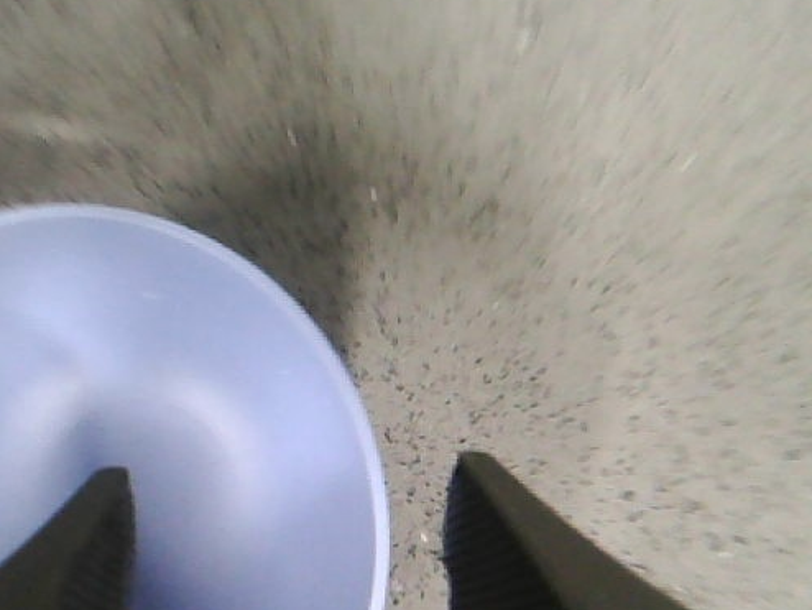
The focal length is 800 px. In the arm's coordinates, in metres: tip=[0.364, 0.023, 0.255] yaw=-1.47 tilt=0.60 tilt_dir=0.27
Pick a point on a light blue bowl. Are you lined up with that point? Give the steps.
Light blue bowl: at (30, 349)
Spot straight below the gripper: (336, 505)
Gap right in the image ≈ -0.088 m
Gap up in the image ≈ 0.046 m
Image right, in the arm's axes = (cos(yaw), sin(yaw)) = (cos(-1.47), sin(-1.47)) = (0.101, -0.995)
Image up, in the arm's axes = (-sin(yaw), cos(yaw)) = (0.995, 0.101)
Move = gap right * image right + gap up * image up = -0.088 * (0.101, -0.995) + 0.046 * (0.995, 0.101) = (0.037, 0.092) m
Target = tip + move = (0.364, 0.023) + (0.037, 0.092) = (0.401, 0.115) m
Length of the move = sqrt(0.037^2 + 0.092^2) = 0.099 m
Lined up (within 0.02 m)? 0.099 >= 0.02, so no
